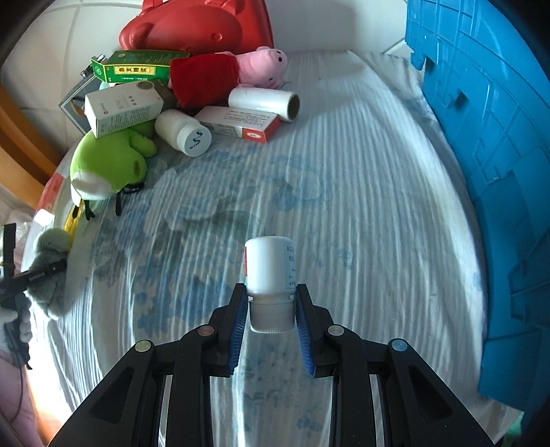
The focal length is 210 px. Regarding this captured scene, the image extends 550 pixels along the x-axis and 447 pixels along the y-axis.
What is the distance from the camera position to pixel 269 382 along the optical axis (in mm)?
155

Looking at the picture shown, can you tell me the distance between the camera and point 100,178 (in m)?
0.207

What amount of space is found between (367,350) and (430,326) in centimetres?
14.4

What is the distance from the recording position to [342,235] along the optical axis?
0.197 meters

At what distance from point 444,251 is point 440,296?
49 mm

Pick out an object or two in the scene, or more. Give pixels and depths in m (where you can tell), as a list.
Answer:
- blue crate [487,171]
- white pill bottle [270,266]: 0.110 m

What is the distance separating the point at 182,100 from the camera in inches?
9.53

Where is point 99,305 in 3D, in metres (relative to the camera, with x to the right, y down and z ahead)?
(-0.232, 0.096, 0.205)

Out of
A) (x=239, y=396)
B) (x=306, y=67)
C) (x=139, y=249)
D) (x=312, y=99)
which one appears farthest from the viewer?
(x=306, y=67)

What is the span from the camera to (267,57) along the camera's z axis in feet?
0.740

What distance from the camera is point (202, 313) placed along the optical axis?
18.8cm

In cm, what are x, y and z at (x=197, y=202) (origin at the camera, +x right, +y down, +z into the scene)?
(-8.7, -3.8, 23.9)

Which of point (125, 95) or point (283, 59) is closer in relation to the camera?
point (125, 95)

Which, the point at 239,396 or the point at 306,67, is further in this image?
the point at 306,67

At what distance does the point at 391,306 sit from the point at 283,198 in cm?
15.3

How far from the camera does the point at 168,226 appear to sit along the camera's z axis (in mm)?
232

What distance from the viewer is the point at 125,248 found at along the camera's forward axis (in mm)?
232

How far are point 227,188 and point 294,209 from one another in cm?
8.4
